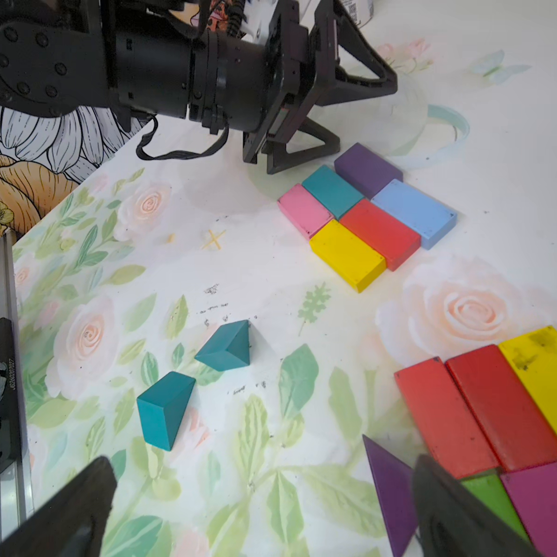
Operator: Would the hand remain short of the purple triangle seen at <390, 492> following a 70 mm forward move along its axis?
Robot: No.
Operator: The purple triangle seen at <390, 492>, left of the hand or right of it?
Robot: Hmm, right.
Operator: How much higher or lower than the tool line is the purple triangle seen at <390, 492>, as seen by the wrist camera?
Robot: 75 mm down.
